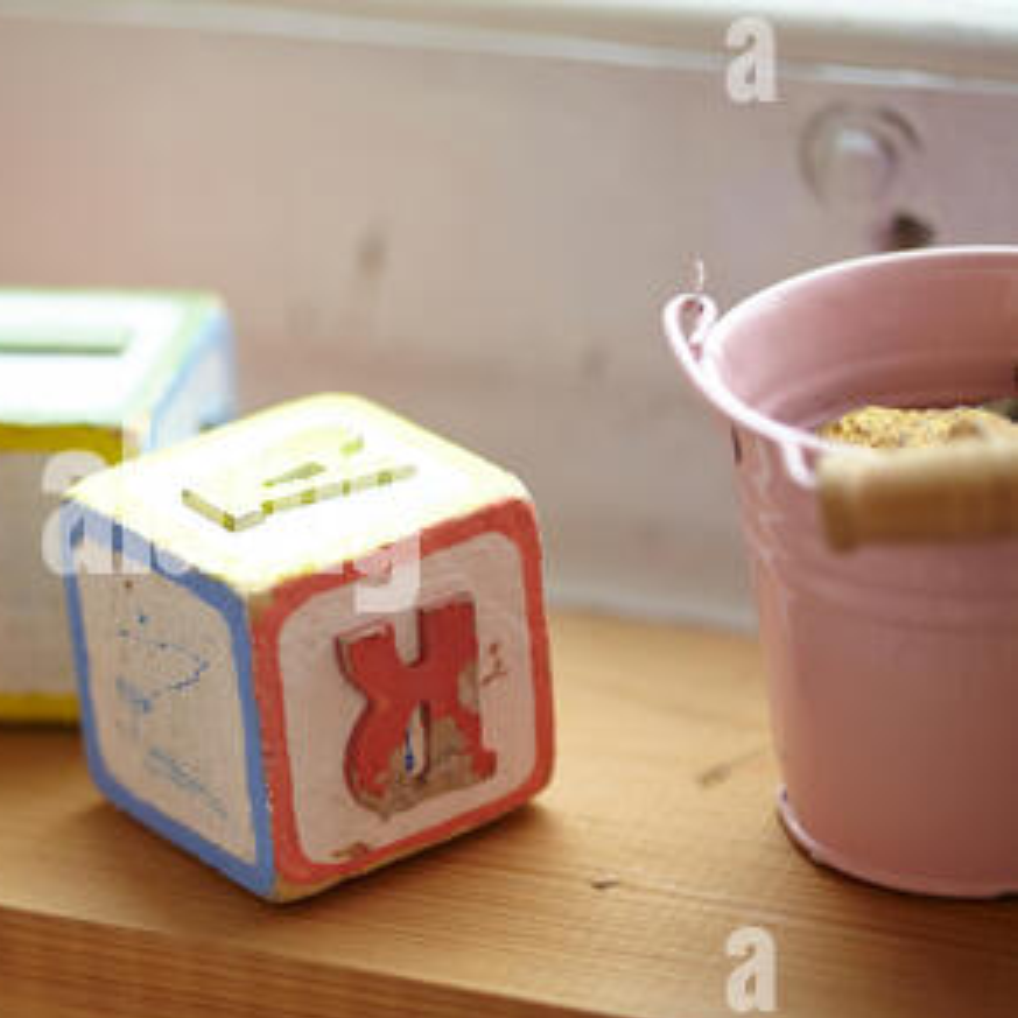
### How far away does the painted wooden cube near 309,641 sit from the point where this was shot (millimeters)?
Approximately 420 mm.

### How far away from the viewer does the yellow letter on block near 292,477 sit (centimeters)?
Approximately 44.1 cm.

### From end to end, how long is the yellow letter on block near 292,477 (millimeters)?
Approximately 28 mm.

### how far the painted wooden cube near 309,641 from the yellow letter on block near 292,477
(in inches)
Approximately 1.1 in.

